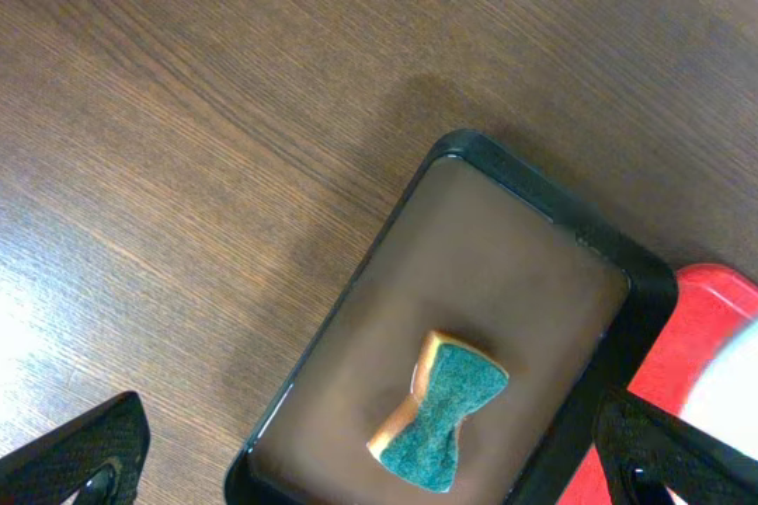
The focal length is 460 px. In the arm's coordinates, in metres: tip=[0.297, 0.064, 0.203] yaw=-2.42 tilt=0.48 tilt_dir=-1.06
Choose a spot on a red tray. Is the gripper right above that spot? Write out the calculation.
Red tray: pixel (720, 302)
Going straight down, the gripper lands at: (341, 307)
Error right in the picture ≈ 0.282 m
Error up in the picture ≈ 0.001 m
Picture right, in the arm's axes = (cos(yaw), sin(yaw)) = (cos(-2.42), sin(-2.42)) = (-0.751, -0.661)
Picture up, in the arm's axes = (-sin(yaw), cos(yaw)) = (0.661, -0.751)
Move = error right × picture right + error up × picture up = 0.282 × (-0.751, -0.661) + 0.001 × (0.661, -0.751) = (-0.211, -0.187) m
Goal = tip + move = (0.297, 0.064) + (-0.211, -0.187) = (0.086, -0.123) m
Distance to move = √((-0.211)² + (-0.187)²) = 0.282 m
Lined up (within 0.02 m)? 0.282 ≥ 0.02, so no
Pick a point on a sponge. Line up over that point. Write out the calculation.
Sponge: pixel (459, 379)
Going straight down, the gripper lands at: (341, 307)
Error right in the picture ≈ 0.074 m
Error up in the picture ≈ -0.043 m
Picture right, in the arm's axes = (cos(yaw), sin(yaw)) = (cos(-2.42), sin(-2.42)) = (-0.751, -0.661)
Picture up, in the arm's axes = (-sin(yaw), cos(yaw)) = (0.661, -0.751)
Move = error right × picture right + error up × picture up = 0.074 × (-0.751, -0.661) + (-0.043) × (0.661, -0.751) = (-0.084, -0.017) m
Goal = tip + move = (0.297, 0.064) + (-0.084, -0.017) = (0.213, 0.047) m
Distance to move = √((-0.084)² + (-0.017)²) = 0.086 m
Lined up already (within 0.02 m)? 0.086 ≥ 0.02, so no
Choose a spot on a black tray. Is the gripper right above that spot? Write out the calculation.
Black tray: pixel (546, 472)
Going straight down, the gripper lands at: (341, 307)
Error right in the picture ≈ 0.141 m
Error up in the picture ≈ -0.114 m
Picture right, in the arm's axes = (cos(yaw), sin(yaw)) = (cos(-2.42), sin(-2.42)) = (-0.751, -0.661)
Picture up, in the arm's axes = (-sin(yaw), cos(yaw)) = (0.661, -0.751)
Move = error right × picture right + error up × picture up = 0.141 × (-0.751, -0.661) + (-0.114) × (0.661, -0.751) = (-0.181, -0.008) m
Goal = tip + move = (0.297, 0.064) + (-0.181, -0.008) = (0.116, 0.056) m
Distance to move = √((-0.181)² + (-0.008)²) = 0.181 m
Lined up (within 0.02 m)? 0.181 ≥ 0.02, so no
